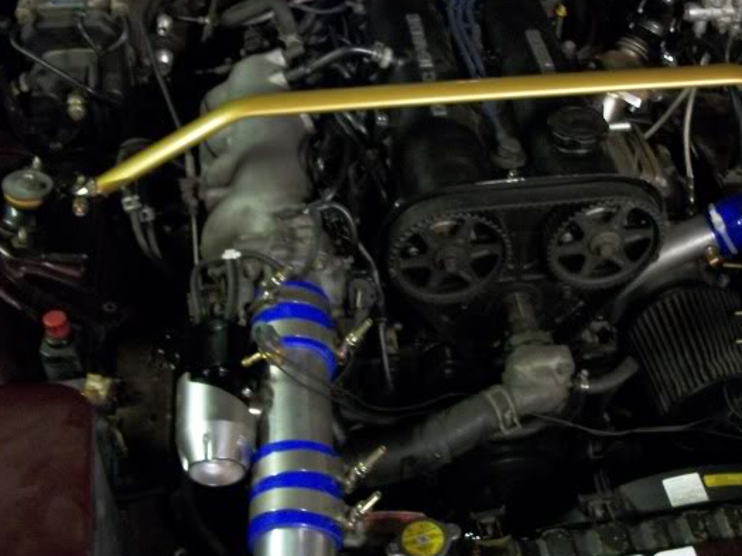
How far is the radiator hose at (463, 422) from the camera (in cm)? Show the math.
Opposite edges: (369, 468), (574, 370)
Real span ≈ 21.0 cm
Span in pixels = √((574 − 369)² + (468 − 370)²) = 227 px
Focal length ≈ 1050 px
Depth = focal length × real span ÷ span in pixels = 1050 × 21.0 ÷ 227 = 97.1 cm
